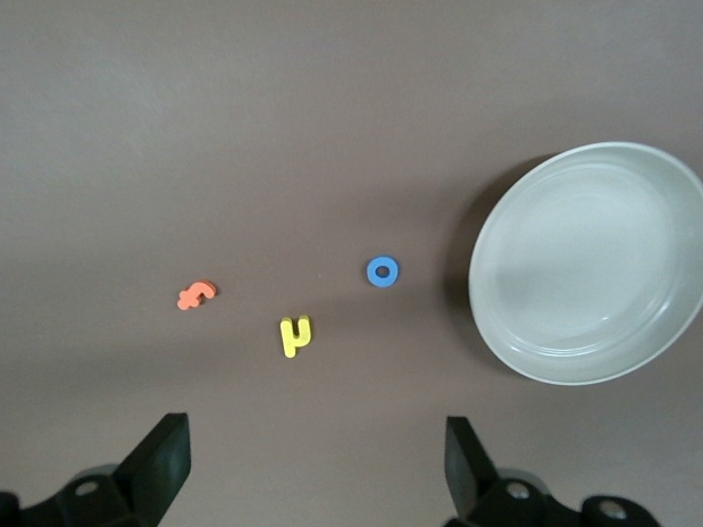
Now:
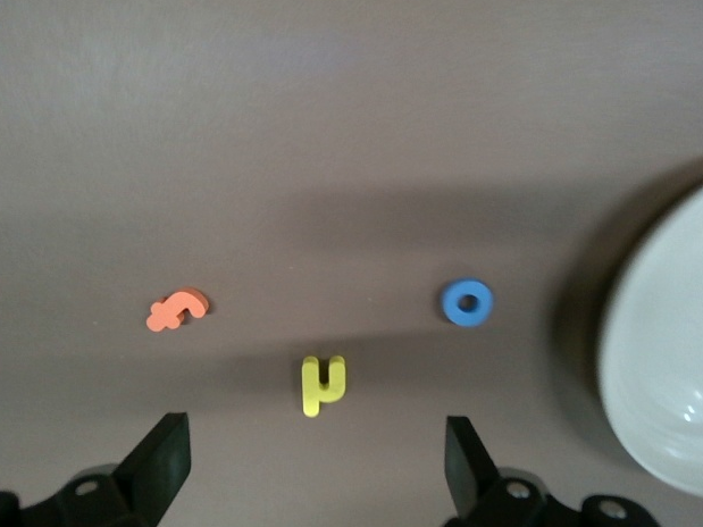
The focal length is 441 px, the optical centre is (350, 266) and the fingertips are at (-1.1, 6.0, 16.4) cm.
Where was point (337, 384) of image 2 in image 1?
[305, 334]
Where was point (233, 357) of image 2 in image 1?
[235, 322]
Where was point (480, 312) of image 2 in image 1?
[392, 277]
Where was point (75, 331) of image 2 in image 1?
[132, 315]
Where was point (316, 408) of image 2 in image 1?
[293, 351]
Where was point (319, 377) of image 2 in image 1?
[293, 330]
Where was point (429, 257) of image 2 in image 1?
[356, 241]
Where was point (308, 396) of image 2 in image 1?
[287, 344]
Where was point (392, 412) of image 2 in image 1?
[345, 350]
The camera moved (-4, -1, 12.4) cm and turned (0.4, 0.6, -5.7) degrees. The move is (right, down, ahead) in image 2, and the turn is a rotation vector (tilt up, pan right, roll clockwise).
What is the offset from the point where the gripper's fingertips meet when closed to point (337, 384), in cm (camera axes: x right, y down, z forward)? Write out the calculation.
In image 1: (305, 334)
Lens distortion: small
Without the rotation = (305, 334) rotated by (-0.4, -0.6, 5.7) degrees = (294, 332)
Parallax in y = 332 - 384 = -52 px
Pixels from centre = 332 - 266 = 66 px
Depth = (focal length * move down - pixels from centre * move ahead) / parallax = (441 * (-1) - 66 * 12.4) / (-52) = (-441 - 818.4) / (-52) = -1259.4 / (-52) = 24.2 cm
Right of the camera = (x - centre x) * depth / focal length = (337 - 350) * 24.2 / 441 = -0.7 cm
Down from the camera = (y - centre y) * depth / focal length = (384 - 266) * 24.2 / 441 = 6.5 cm
Offset = (right, down, depth) - fingertips = (-0.7, 6.5, 24.2) - (-1.1, 6.0, 16.4) = (0.4, 0.5, 7.8) cm
Would closing now pinch that exact spot? no
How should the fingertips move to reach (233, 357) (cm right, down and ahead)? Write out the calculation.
In image 1: (235, 322)
Lens distortion: small
Without the rotation = (235, 322) rotated by (-0.4, -0.6, 5.7) degrees = (225, 313)
Parallax in y = 313 - 357 = -44 px
Pixels from centre = 313 - 266 = 47 px
Depth = (focal length * move down - pixels from centre * move ahead) / parallax = (441 * (-1) - 47 * 12.4) / (-44) = (-441 - 582.8) / (-44) = -1023.8 / (-44) = 23.3 cm
Right of the camera = (x - centre x) * depth / focal length = (233 - 350) * 23.3 / 441 = -6.2 cm
Down from the camera = (y - centre y) * depth / focal length = (357 - 266) * 23.3 / 441 = 4.8 cm
Offset = (right, down, depth) - fingertips = (-6.2, 4.8, 23.3) - (-1.1, 6.0, 16.4) = (-5.1, -1.2, 6.9) cm
Would closing now pinch that exact spot? no
